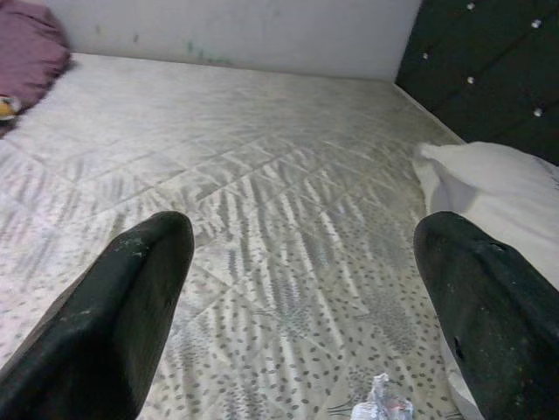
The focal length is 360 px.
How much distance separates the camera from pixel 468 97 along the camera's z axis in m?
1.07

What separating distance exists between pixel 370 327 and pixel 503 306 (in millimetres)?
477

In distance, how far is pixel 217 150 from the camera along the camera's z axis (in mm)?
825

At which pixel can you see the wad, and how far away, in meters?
(380, 407), 0.395 meters

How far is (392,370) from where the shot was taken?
1.512 feet

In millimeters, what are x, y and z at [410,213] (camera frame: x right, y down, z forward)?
(270, 5, 754)

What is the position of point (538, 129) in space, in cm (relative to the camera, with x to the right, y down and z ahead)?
(63.0, -20.1, 87.0)

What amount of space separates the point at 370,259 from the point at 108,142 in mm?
606

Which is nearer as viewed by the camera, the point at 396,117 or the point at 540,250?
the point at 540,250

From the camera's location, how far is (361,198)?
2.520ft

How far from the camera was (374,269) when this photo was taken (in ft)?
1.98

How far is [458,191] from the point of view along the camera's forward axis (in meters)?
0.63

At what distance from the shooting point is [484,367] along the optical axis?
7.0 cm

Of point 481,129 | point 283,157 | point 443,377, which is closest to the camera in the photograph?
point 443,377

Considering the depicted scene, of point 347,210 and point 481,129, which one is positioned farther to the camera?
point 481,129

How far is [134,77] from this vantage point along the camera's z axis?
1.08 meters

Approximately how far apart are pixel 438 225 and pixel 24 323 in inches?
20.32

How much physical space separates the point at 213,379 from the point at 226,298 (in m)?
0.12
